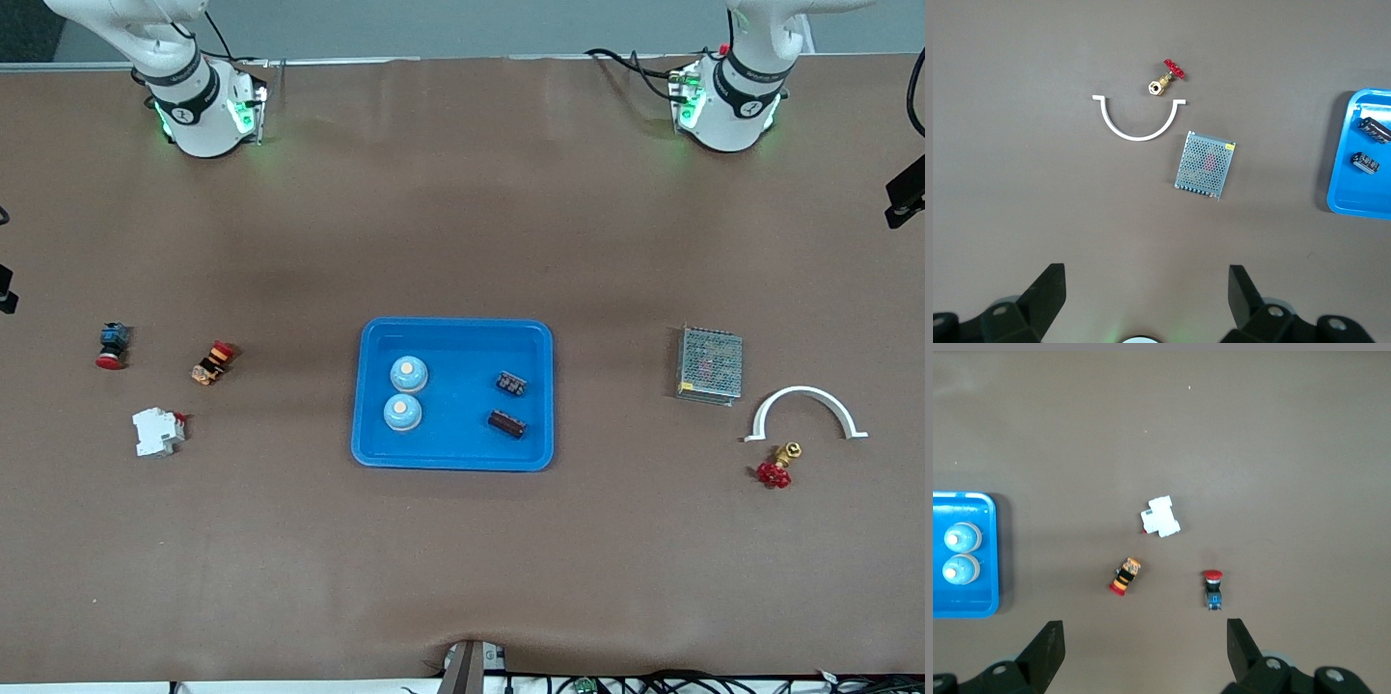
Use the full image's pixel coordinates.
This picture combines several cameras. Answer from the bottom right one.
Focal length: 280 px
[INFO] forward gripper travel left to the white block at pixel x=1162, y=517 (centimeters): 39.9
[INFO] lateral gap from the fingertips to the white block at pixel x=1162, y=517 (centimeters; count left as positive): -1.2
